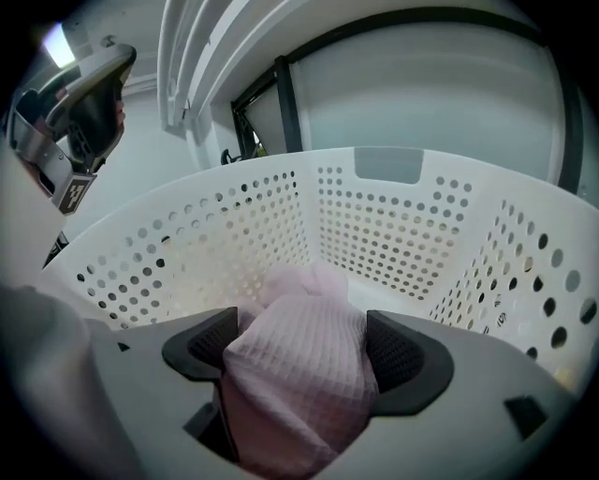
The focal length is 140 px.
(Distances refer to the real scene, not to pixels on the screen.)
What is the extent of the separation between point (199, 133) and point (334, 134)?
212.3cm

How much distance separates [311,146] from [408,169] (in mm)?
732

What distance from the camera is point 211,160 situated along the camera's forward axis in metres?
1.68

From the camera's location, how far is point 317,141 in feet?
3.04

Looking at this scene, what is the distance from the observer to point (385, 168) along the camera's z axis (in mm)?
667

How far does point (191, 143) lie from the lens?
152.5 cm

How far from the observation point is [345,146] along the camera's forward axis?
815 millimetres

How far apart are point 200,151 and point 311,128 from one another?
1843 mm

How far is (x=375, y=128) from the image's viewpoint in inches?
24.68

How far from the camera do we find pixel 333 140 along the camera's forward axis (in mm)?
844

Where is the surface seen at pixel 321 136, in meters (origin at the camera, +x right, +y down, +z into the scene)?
(0.148, -0.765, 0.884)

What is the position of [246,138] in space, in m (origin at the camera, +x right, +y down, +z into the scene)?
(-0.678, -1.278, 1.456)

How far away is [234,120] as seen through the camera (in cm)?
129.1

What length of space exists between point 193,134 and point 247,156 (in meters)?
1.05

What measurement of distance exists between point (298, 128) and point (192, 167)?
213.5 cm

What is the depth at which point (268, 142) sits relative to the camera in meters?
1.49

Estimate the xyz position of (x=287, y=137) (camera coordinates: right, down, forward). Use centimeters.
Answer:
(-10.5, -80.9, 94.9)

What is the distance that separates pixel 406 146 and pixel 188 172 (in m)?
2.90
